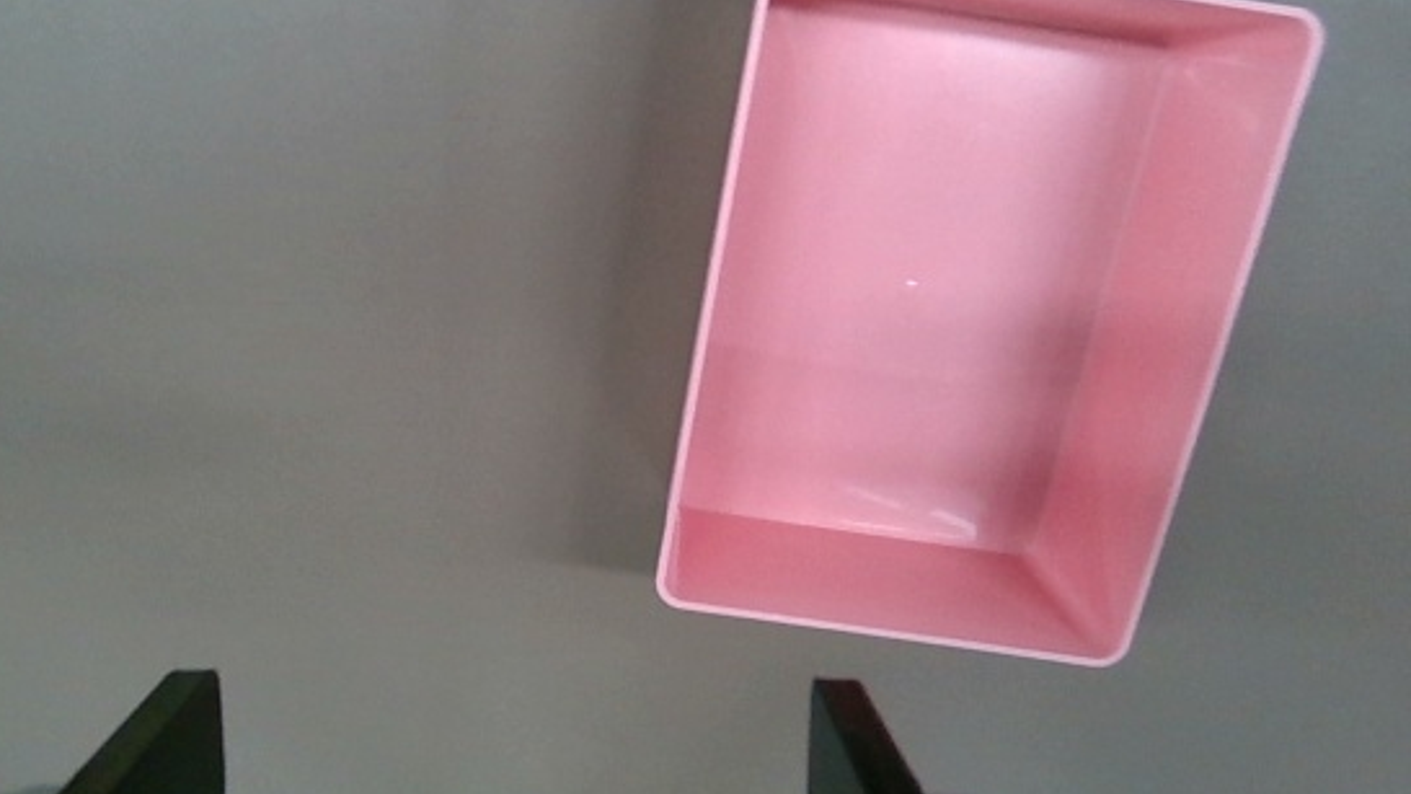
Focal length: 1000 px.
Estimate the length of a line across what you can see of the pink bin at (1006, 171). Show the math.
Real size: about 25.1 cm
Opposite edges: (711, 259), (1222, 348)
Apparent size = sqrt((1222 - 711)^2 + (348 - 259)^2) = 519 px
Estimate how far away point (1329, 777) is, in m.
0.627
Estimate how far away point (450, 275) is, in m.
0.565
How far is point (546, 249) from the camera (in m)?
0.560
